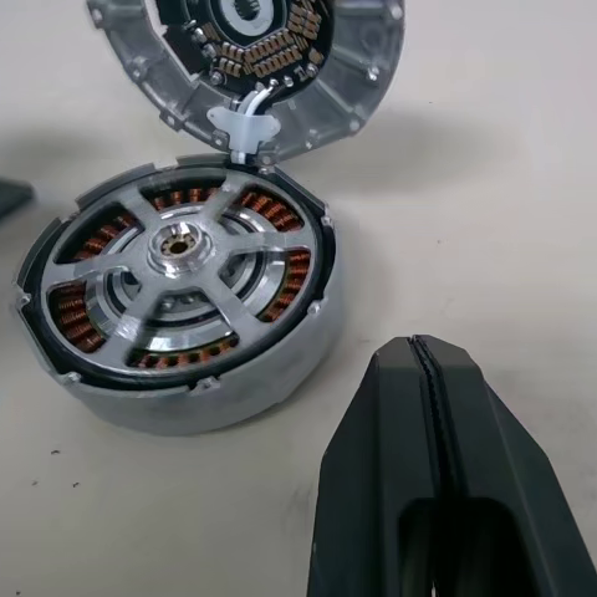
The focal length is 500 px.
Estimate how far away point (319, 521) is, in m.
0.061
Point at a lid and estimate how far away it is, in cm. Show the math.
Location: (269, 80)
Edge pixels: (134, 82), (389, 82)
Size in the image = 389 − 134 = 255 px
Real size ≈ 8.5 cm
Depth = focal length × real size ÷ size in the image = 500 × 8.5 ÷ 255 = 16.7 cm
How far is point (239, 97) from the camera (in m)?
0.163
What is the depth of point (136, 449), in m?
0.139
